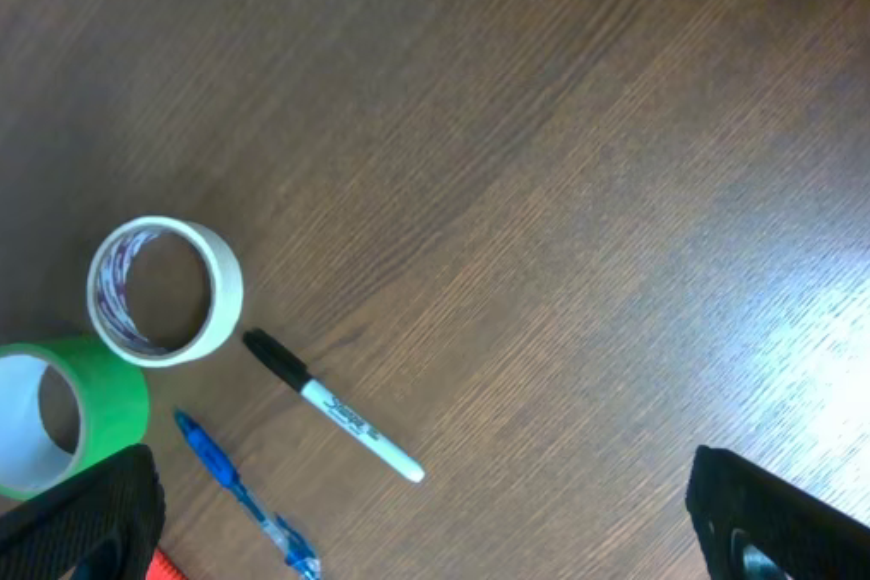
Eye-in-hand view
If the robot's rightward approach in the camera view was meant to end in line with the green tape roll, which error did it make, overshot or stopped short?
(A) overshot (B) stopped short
(A)
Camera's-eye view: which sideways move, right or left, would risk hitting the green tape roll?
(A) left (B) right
(A)
